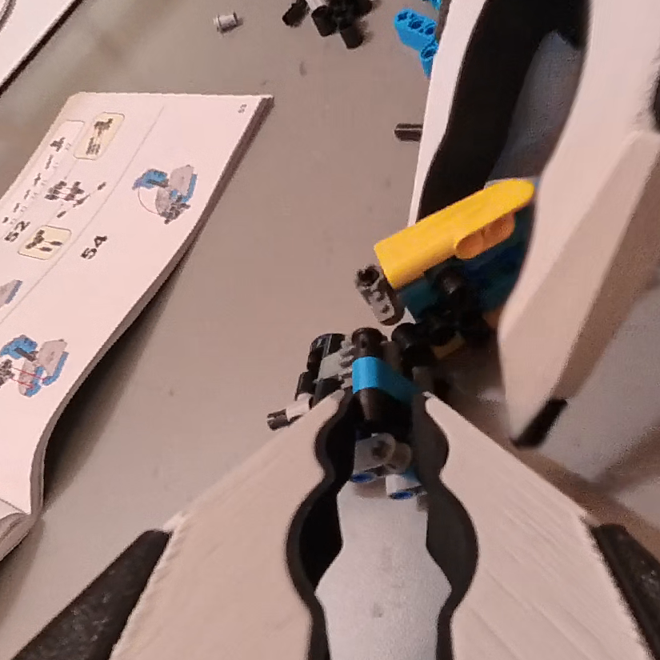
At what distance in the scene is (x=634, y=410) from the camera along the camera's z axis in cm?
15.1

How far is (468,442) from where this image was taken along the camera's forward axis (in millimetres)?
112

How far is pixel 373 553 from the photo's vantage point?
16.1cm

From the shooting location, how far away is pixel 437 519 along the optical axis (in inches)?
4.05

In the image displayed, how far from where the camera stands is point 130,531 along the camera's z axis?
20.2 cm

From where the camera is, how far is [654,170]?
0.318 feet

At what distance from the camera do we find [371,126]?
0.250 metres

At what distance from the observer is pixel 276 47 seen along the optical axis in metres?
0.302
